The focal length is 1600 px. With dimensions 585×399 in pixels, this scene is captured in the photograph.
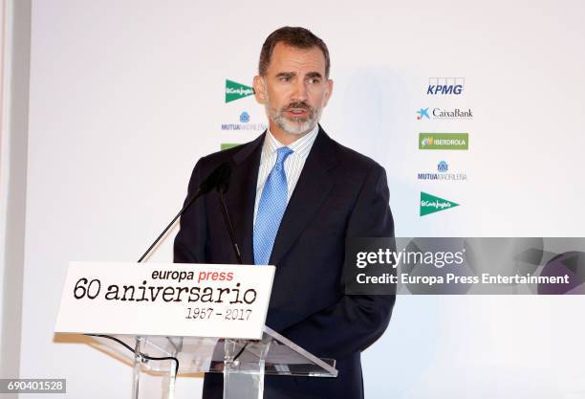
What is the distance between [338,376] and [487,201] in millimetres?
1590

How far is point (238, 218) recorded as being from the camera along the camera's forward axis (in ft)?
23.4

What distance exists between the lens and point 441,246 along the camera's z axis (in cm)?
772

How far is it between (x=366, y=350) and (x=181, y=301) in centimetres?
325

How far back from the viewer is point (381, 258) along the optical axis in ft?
24.4

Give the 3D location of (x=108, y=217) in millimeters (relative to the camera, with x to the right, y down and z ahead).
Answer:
(-946, 93, 8219)

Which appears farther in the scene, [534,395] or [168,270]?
[534,395]

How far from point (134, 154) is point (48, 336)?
1030mm

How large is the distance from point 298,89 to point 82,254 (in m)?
1.55

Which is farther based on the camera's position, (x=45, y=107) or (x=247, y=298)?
(x=45, y=107)

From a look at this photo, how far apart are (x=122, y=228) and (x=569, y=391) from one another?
240cm

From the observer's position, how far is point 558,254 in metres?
7.62

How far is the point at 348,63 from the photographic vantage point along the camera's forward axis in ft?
26.0

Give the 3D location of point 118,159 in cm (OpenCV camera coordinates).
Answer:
(-90, -21, 827)

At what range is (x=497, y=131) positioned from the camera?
25.4 feet

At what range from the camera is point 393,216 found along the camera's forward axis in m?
7.77

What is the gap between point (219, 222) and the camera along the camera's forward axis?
23.1 feet

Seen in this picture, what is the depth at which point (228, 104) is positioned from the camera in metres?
8.12

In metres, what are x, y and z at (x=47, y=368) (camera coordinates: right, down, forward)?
(-1.25, 0.86, 8.16)

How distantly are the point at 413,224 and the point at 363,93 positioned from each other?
699mm

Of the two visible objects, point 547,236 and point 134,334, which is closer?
point 134,334
